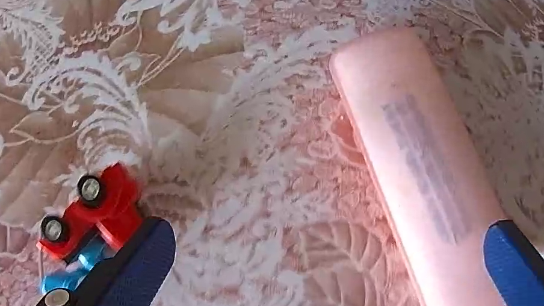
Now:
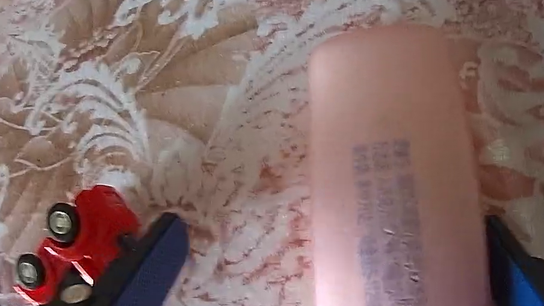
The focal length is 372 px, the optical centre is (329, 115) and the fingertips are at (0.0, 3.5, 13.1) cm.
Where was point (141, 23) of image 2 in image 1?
[142, 27]
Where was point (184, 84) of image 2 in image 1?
[181, 86]
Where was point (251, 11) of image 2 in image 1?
[239, 35]
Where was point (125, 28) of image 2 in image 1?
[126, 28]
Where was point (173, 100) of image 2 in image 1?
[171, 98]
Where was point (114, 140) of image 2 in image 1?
[116, 125]
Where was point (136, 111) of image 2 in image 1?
[138, 103]
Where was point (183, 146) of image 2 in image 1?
[180, 136]
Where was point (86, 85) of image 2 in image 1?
[89, 73]
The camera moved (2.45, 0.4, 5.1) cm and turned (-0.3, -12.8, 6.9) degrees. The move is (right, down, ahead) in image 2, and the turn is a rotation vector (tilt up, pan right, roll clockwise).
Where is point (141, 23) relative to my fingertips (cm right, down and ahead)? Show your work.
Match in image 1: (142, 27)
Lens distortion: significant, but it mostly cancels in the depth
With the camera's turn undone = (142, 27) rotated by (0.3, 12.8, -6.9) degrees = (228, 49)
Shift in x = 228 − 141 = 87 px
Pixels from centre = 228 − 329 = -101 px
Depth = (focal length × move right − pixels from centre × move ahead) / shift = (372 × 2.45 − (-101) × 5.1) / 87 = (911.4 − (-515.1)) / 87 = 1426.5 / 87 = 16.4 cm
Right of the camera ≈ -9.3 cm
Down from the camera ≈ -4.6 cm
Offset = (right, down, depth) − fingertips = (-9.3, -4.6, 16.4) − (0.0, 3.5, 13.1) = (-9.3, -8.1, 3.3) cm
Would the fingertips close on that exact spot? no
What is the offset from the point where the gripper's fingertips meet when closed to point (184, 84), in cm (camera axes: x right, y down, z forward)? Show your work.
Match in image 1: (181, 86)
Lens distortion: small
With the camera's turn undone = (181, 86) rotated by (0.3, 12.8, -6.9) degrees = (268, 98)
Shift in x = 268 − 184 = 84 px
Pixels from centre = 268 − 329 = -61 px
Depth = (focal length × move right − pixels from centre × move ahead) / shift = (372 × 2.45 − (-61) × 5.1) / 84 = (911.4 − (-311.1)) / 84 = 1222.5 / 84 = 14.6 cm
Right of the camera ≈ -6.0 cm
Down from the camera ≈ -1.3 cm
Offset = (right, down, depth) − fingertips = (-6.0, -1.3, 14.6) − (0.0, 3.5, 13.1) = (-6.0, -4.8, 1.5) cm
Would the fingertips close on that exact spot? no
